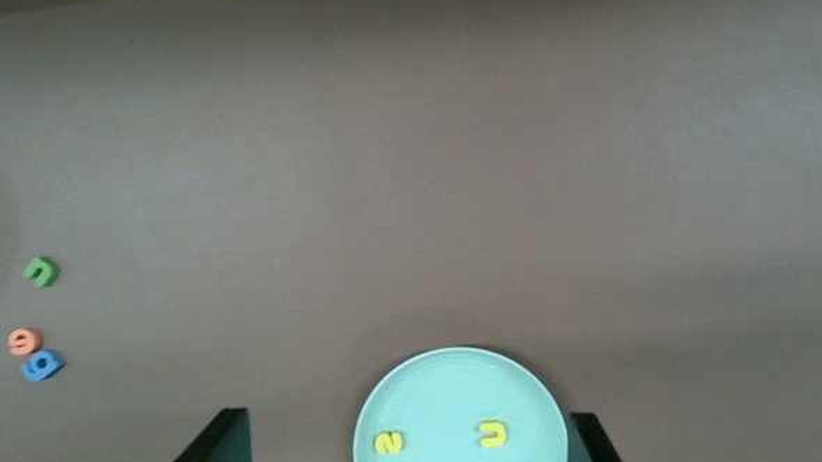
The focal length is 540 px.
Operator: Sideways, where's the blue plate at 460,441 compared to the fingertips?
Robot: That's 25 mm right.
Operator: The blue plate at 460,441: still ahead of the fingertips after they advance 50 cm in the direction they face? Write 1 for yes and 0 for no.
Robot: 0
